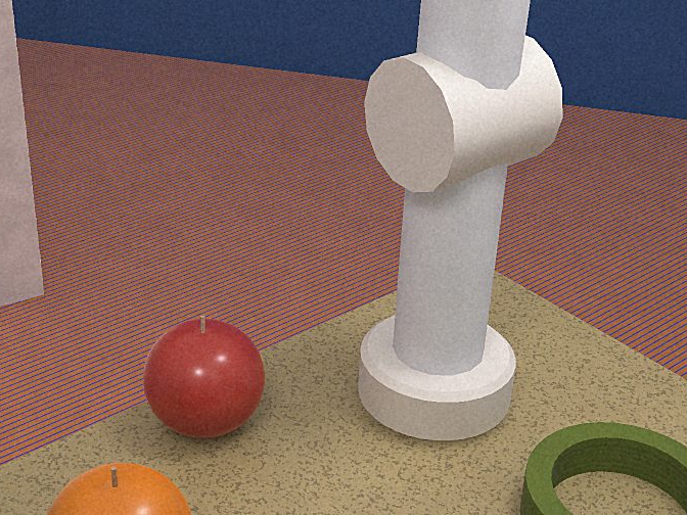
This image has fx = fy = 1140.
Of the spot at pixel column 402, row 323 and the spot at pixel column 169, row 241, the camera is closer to the spot at pixel column 402, row 323.
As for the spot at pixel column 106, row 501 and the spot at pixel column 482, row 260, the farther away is the spot at pixel column 482, row 260.
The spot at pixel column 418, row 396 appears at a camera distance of 25 inches.
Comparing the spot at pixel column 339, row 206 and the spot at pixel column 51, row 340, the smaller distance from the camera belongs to the spot at pixel column 51, row 340.
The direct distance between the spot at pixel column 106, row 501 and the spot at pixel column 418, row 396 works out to 8 inches.
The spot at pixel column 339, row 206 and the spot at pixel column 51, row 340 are 29 inches apart.
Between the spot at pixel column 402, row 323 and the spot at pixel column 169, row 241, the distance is 68 inches.
